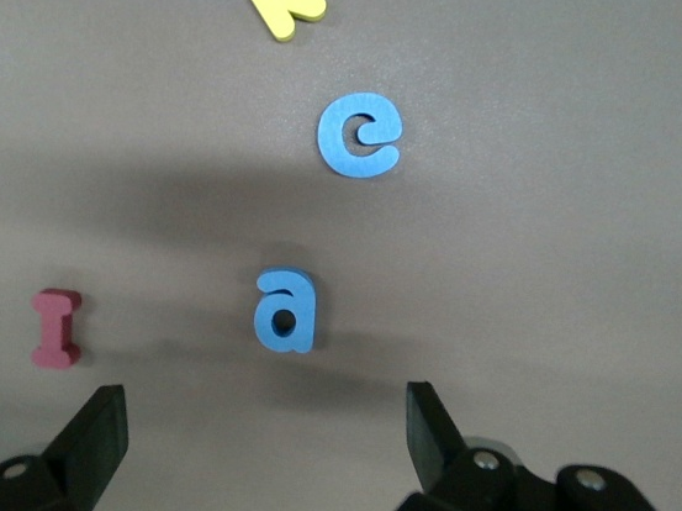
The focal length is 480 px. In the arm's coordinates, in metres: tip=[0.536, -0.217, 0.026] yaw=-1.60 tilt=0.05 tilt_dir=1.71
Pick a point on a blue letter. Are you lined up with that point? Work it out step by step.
Blue letter: pixel (385, 128)
Where the gripper would land: (275, 353)
Gap right in the picture ≈ 0.042 m
Gap up in the picture ≈ 0.089 m
Picture right, in the arm's axes = (cos(yaw), sin(yaw)) = (cos(-1.60), sin(-1.60)) = (-0.029, -1.000)
Picture up, in the arm's axes = (-sin(yaw), cos(yaw)) = (1.000, -0.029)
Move = gap right * picture right + gap up * picture up = 0.042 * (-0.029, -1.000) + 0.089 * (1.000, -0.029) = (0.088, -0.045) m
New position = tip + move = (0.536, -0.217) + (0.088, -0.045) = (0.624, -0.262) m
Distance to move = sqrt(0.088^2 + (-0.045)^2) = 0.099 m
Lined up (within 0.02 m)? 0.099 >= 0.02, so no
